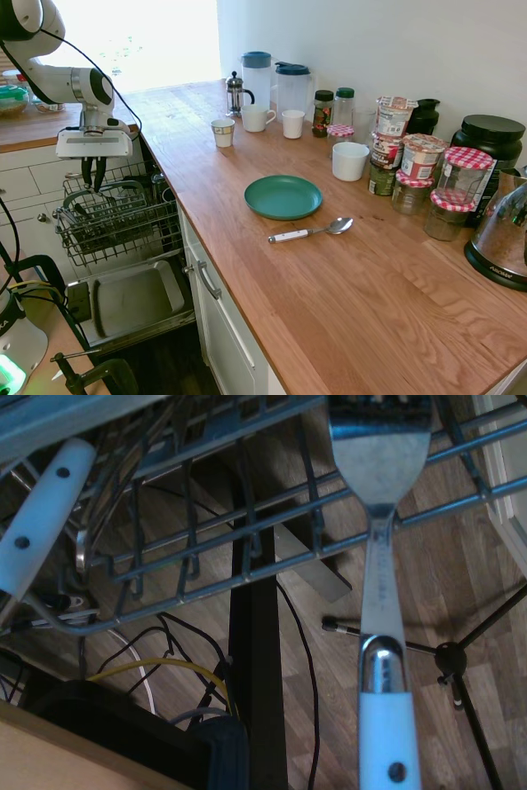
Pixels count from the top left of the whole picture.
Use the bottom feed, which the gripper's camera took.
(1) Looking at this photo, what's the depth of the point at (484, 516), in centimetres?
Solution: around 119 centimetres
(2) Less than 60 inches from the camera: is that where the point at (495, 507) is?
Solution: yes
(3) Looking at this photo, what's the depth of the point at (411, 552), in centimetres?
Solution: around 125 centimetres
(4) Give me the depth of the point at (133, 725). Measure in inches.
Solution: around 14 inches
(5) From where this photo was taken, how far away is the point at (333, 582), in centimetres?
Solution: around 126 centimetres
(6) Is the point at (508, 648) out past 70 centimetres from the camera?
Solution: yes
